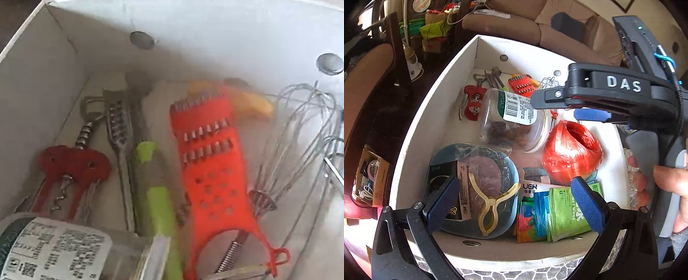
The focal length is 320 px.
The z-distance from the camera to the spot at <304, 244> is 7.8 inches.
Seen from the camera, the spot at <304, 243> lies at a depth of 7.8 inches.
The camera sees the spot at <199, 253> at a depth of 7.4 inches.
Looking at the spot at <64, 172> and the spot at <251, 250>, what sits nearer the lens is the spot at <251, 250>.
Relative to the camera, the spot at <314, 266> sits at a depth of 7.4 inches.
